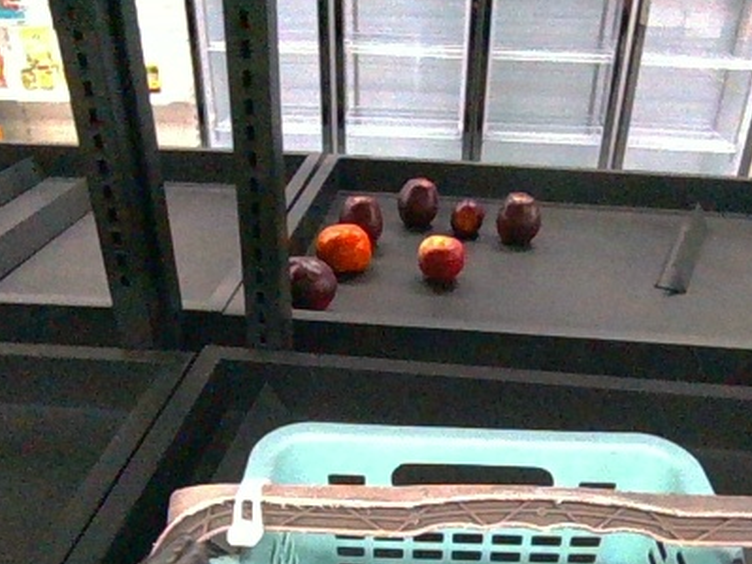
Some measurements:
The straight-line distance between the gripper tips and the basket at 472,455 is 0.39m.
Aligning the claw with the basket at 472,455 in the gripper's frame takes 0.03m to the right and 0.21m down.
